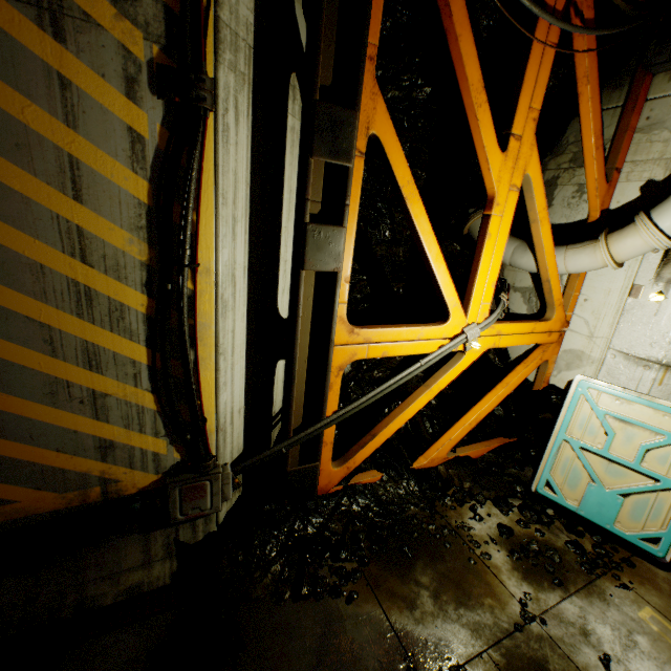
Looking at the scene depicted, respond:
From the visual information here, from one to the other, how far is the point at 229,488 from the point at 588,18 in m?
6.97

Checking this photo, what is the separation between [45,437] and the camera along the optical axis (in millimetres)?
2957

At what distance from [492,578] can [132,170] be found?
221 inches

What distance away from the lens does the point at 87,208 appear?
8.42 feet

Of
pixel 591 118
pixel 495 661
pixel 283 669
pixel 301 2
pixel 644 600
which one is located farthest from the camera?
pixel 591 118

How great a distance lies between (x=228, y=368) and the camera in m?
3.57

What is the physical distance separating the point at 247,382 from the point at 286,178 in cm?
244

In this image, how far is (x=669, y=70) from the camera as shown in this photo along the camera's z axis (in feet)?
15.3

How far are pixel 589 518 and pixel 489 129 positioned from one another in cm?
538

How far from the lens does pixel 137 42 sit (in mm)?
2389

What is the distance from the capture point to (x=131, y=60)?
2404 mm

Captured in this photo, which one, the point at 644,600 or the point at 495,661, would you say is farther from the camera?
the point at 644,600

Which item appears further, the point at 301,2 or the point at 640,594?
the point at 640,594

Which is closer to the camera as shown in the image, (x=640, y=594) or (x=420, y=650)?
(x=420, y=650)

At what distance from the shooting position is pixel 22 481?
299 cm

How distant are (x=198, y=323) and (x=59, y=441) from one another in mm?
1603

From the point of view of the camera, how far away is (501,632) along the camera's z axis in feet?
11.4

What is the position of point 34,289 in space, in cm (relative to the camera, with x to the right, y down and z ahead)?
(-233, -35, 259)

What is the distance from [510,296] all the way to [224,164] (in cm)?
619

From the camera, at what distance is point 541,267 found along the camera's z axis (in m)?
5.31

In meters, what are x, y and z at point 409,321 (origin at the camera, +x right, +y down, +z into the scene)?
(1.44, -0.28, 6.53)

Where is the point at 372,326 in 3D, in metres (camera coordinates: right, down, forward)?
(0.47, -0.11, 4.24)

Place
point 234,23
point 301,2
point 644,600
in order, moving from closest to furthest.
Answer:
1. point 234,23
2. point 301,2
3. point 644,600
